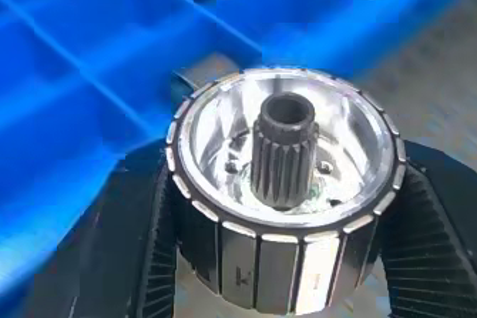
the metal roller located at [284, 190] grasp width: 1.2 in
